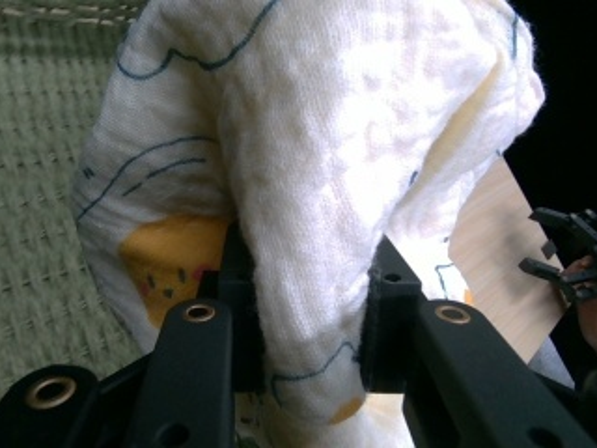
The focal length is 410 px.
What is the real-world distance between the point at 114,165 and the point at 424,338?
0.074m

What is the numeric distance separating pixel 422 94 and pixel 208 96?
0.044 meters

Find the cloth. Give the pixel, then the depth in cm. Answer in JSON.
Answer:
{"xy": [336, 187], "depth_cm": 7.5}

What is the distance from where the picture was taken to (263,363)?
81mm

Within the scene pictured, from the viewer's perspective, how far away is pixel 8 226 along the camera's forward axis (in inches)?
8.97

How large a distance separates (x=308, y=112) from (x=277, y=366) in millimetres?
49

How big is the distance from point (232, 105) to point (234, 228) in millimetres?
32

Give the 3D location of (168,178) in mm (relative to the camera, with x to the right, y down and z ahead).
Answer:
(-30, -11, 91)

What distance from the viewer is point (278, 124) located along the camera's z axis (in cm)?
7.4

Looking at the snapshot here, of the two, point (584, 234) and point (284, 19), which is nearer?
point (284, 19)

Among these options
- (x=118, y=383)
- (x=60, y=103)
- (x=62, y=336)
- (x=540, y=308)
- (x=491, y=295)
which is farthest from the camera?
(x=540, y=308)

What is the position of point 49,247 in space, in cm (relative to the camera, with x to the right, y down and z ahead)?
(-15.4, 1.4, 23.8)

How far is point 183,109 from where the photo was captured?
87 millimetres

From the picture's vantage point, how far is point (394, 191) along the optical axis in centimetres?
8.3

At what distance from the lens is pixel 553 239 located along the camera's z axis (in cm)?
68.0

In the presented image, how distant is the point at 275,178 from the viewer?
0.247 ft

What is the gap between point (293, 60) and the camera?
73mm

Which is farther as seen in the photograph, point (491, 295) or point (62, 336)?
point (491, 295)
